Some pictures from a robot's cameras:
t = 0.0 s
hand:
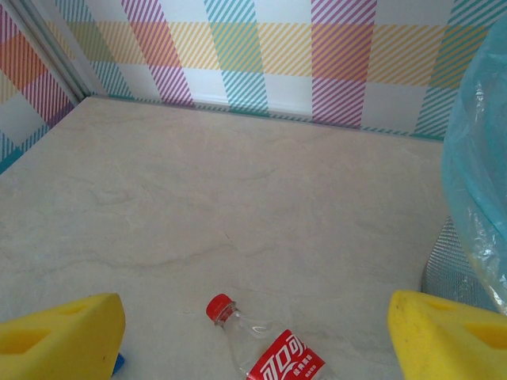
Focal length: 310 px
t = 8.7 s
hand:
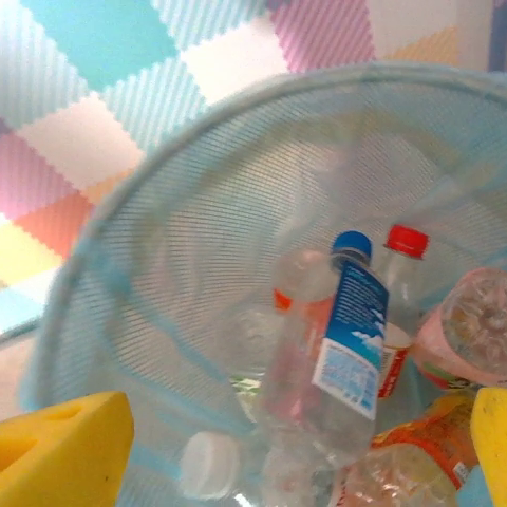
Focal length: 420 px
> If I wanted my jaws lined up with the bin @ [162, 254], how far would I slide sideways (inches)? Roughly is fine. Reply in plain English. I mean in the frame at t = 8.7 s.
The TCP must translate sideways to align with the bin @ [162, 254], by 3in left.
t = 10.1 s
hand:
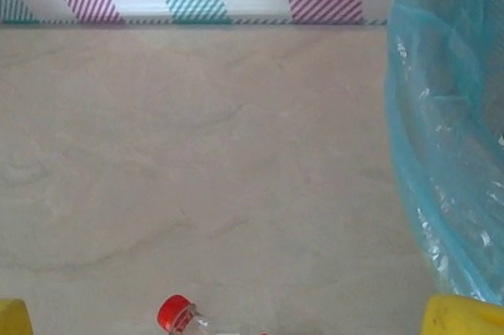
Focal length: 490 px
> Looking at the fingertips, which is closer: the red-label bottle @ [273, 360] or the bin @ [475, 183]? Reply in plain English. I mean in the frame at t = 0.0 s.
Of the red-label bottle @ [273, 360] and the bin @ [475, 183], the one the claw is nearest to is the bin.
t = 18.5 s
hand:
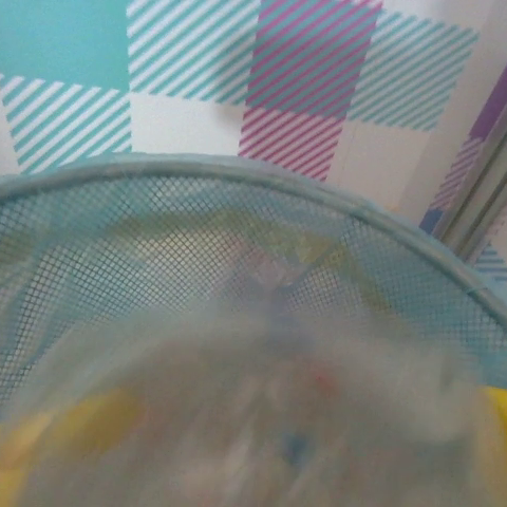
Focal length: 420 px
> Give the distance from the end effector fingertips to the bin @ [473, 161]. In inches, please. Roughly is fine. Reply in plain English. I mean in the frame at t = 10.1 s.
The bin @ [473, 161] is located 4in from the end effector's fingertips.
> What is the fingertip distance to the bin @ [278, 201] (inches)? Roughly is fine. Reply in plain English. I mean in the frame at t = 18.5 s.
The straight-line distance between the gripper tips and the bin @ [278, 201] is 5in.
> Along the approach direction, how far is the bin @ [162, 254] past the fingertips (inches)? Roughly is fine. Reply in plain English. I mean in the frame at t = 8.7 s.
The remaining forward travel before the fingers are even with the bin @ [162, 254] is 7in.
